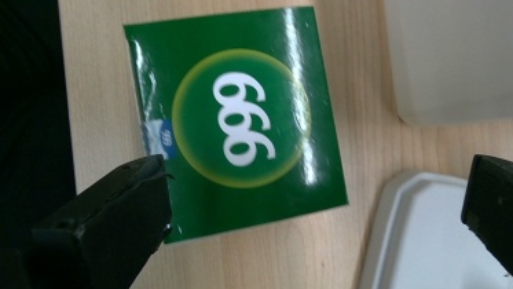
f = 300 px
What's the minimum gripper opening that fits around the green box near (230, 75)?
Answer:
roughly 74 mm
